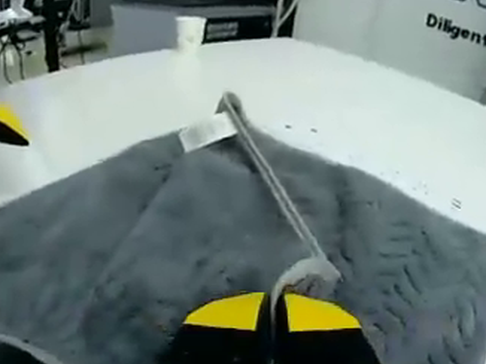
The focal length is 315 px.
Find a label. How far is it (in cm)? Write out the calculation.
Location: (209, 133)
Opposite edges: (181, 144), (230, 122)
Apparent span = sqrt((230 - 181)**2 + (144 - 122)**2) = 54 px
Physical span ~ 5.2 cm
Depth = focal length * physical span / apparent span = 315 * 5.2 / 54 = 30.3 cm
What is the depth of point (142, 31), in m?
2.247
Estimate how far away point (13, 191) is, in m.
0.234
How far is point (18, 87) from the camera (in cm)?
46.0
